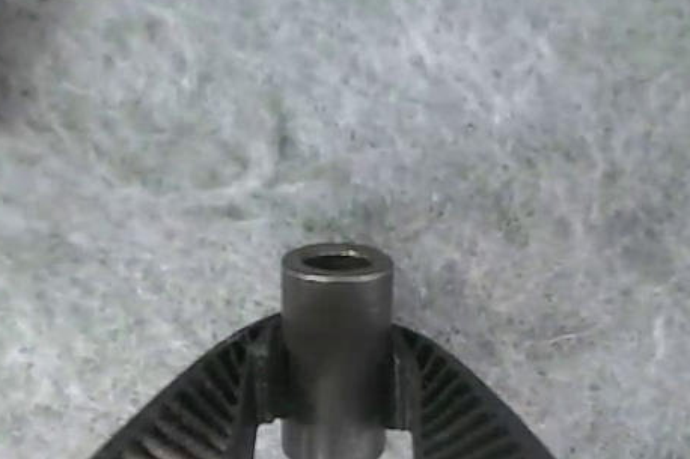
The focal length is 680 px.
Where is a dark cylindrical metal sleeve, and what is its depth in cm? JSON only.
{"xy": [336, 285], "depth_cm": 10.8}
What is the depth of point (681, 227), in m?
0.129
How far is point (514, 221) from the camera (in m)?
0.128
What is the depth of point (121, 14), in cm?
11.9
